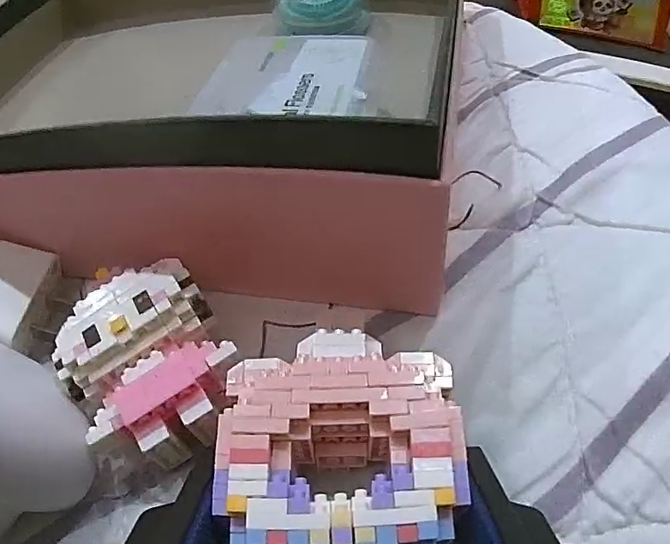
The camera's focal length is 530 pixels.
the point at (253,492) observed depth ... 9.0cm
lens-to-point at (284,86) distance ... 16.2cm
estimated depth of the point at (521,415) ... 11.7cm
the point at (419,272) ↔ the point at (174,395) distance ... 6.5cm
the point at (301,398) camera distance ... 10.2cm
